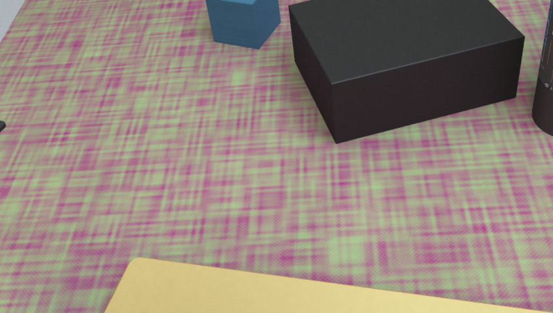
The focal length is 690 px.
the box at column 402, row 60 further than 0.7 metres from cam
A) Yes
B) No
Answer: B
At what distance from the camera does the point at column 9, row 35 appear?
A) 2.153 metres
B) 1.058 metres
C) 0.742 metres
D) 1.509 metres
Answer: C
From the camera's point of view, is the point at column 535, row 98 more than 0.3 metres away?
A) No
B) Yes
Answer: B
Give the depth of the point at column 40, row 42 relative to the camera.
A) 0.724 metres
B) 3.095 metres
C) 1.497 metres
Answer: A
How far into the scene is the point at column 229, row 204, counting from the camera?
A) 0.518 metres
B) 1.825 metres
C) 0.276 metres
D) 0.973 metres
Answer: A
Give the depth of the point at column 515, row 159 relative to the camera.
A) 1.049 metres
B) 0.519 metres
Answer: B
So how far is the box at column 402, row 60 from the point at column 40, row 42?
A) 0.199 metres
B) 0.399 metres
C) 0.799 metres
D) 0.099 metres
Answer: B
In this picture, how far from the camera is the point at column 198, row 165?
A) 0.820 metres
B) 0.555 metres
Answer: B
